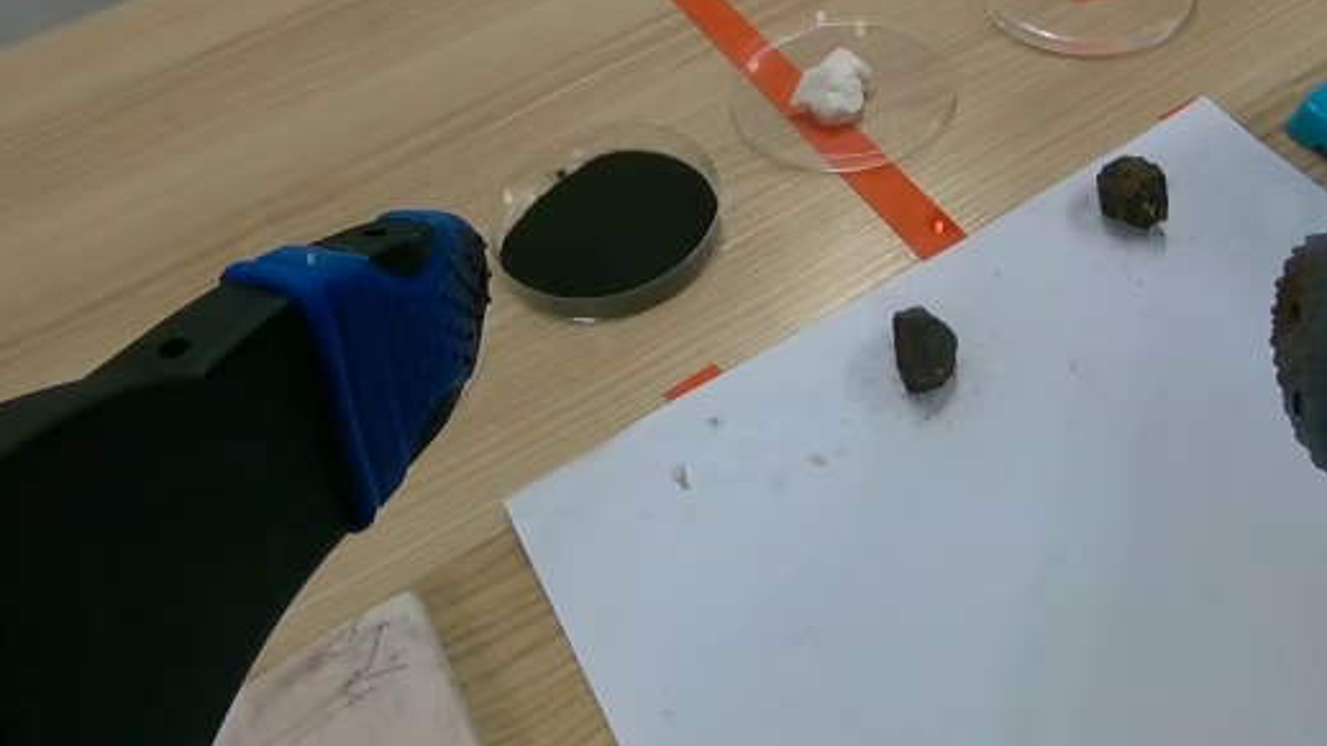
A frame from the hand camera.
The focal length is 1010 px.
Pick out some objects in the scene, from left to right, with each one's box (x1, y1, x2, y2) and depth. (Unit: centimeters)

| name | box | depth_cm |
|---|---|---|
| petri dish | [492, 123, 722, 320] | 38.2 |
| black powder | [500, 149, 717, 297] | 38.1 |
| petri dish | [730, 15, 956, 174] | 41.3 |
| white lump | [792, 49, 871, 126] | 40.2 |
| dark brown rock | [894, 308, 958, 395] | 31.7 |
| dark brown rock | [1096, 156, 1168, 231] | 34.9 |

